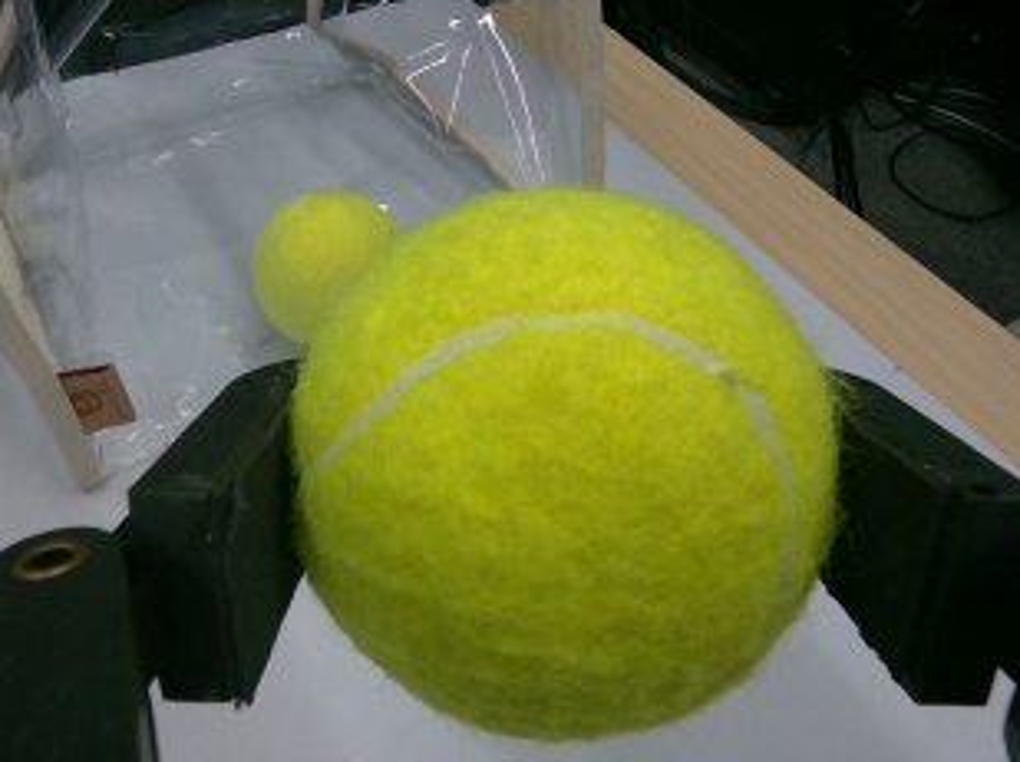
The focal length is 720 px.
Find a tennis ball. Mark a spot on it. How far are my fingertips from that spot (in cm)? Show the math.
Where the fingertips would meet: pixel (544, 406), depth ≈ 11.2 cm
Tennis ball: pixel (331, 229), depth ≈ 27.9 cm
Forward = object depth − fingertip depth = 27.9 − 11.2 = 16.7 cm
Right of the fingertips ≈ -6.9 cm
Down from the fingertips ≈ -5.9 cm
Total distance = √(forward² + right² + down²) = √(16.7² + (-6.9)² + (-5.9)²) = 19.0 cm
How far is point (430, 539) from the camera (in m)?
0.054
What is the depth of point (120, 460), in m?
0.282
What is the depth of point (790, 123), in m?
1.550
